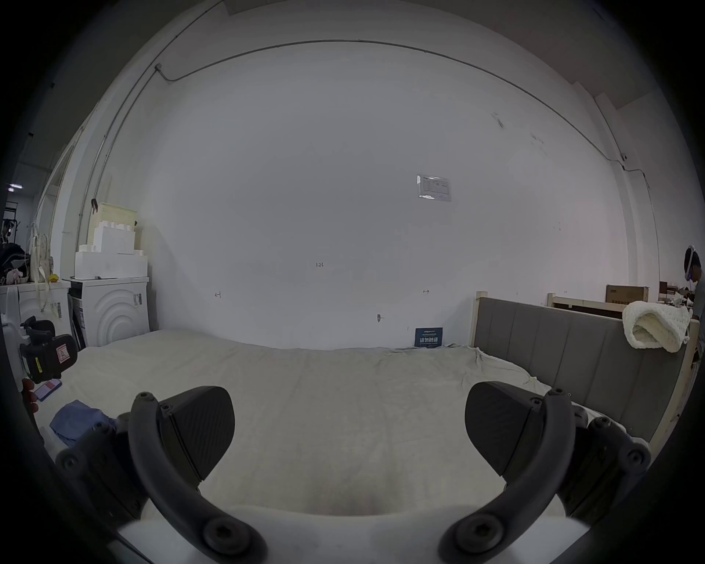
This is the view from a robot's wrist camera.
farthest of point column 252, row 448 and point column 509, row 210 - point column 509, row 210
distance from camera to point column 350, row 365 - 34.7 inches
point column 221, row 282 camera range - 44.3 inches
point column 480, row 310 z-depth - 41.4 inches
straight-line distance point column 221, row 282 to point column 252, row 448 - 40.9 inches
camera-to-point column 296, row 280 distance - 44.9 inches
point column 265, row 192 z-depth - 44.1 inches
